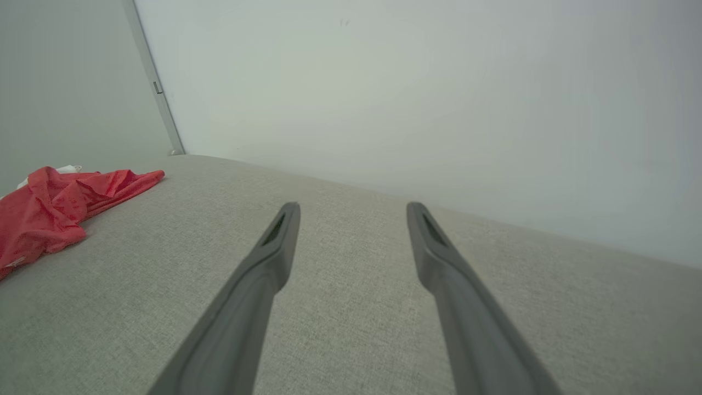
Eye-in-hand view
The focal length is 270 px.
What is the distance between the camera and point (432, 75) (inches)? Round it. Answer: 19 in
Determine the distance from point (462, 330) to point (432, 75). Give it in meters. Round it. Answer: 0.50 m
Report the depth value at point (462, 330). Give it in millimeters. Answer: 64 mm
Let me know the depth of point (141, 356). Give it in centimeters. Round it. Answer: 21 cm
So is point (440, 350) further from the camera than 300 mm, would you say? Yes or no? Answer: No
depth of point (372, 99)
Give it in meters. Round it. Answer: 0.55 m
